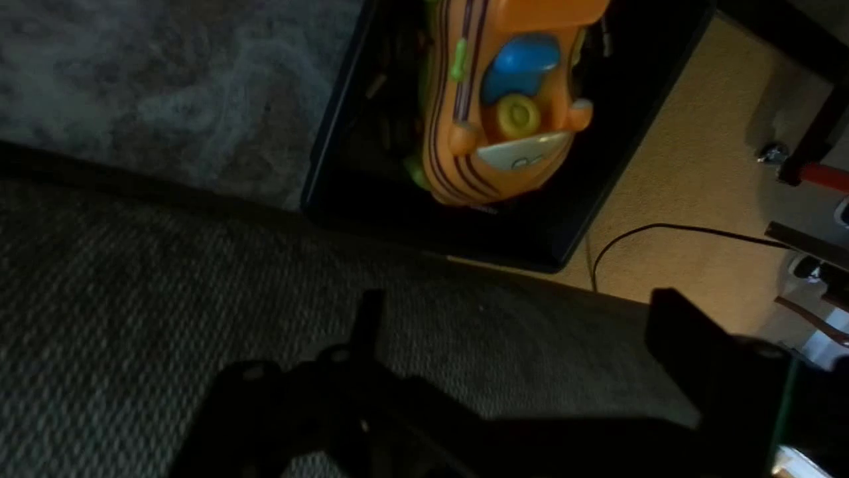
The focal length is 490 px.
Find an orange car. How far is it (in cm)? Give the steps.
Pixel: (505, 117)
Endpoints: (421, 101), (591, 103)
Size in pixels = √((591 - 421)² + (103 - 101)²) = 170 px
Physical size ≈ 7.4 cm
Depth = focal length · physical size / size in pixels = 490 · 7.4 / 170 = 21.3 cm
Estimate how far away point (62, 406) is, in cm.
12.9
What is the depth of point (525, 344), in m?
0.252
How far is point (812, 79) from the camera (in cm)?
134.0
